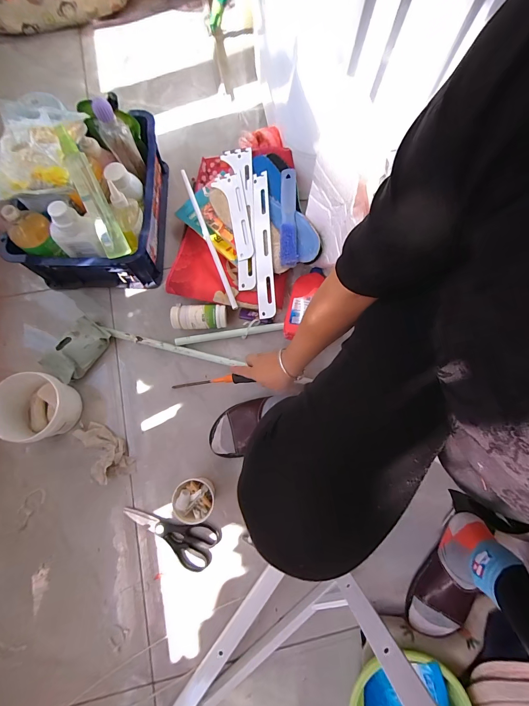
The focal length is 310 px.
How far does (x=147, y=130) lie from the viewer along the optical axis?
66.9 cm

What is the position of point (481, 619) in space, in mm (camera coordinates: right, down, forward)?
(392, 481, 555)

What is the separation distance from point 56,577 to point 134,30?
142.0cm

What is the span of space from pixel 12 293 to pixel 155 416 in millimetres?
446

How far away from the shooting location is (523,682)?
48.9 cm

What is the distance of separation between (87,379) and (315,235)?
0.58 m

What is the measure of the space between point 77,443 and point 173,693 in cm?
47.2

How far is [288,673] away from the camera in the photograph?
558mm

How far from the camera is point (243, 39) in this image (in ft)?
2.96

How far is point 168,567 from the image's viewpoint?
587 millimetres

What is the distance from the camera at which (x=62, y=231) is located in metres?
0.56

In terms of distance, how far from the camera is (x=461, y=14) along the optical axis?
440mm

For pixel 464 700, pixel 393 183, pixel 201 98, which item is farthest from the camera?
pixel 201 98

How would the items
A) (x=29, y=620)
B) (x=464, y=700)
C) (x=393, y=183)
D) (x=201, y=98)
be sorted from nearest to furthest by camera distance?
(x=393, y=183), (x=464, y=700), (x=29, y=620), (x=201, y=98)

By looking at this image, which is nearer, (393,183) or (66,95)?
(393,183)

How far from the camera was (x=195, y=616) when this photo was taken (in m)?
0.58

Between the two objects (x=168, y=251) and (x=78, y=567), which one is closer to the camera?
(x=78, y=567)

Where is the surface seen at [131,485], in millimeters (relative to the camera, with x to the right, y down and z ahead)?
(-269, 268, 624)

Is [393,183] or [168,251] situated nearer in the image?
[393,183]

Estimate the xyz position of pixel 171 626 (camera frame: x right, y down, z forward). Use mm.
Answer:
(-171, 505, 569)

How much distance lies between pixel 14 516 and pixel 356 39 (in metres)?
1.03

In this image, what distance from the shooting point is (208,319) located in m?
0.66

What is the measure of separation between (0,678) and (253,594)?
461mm
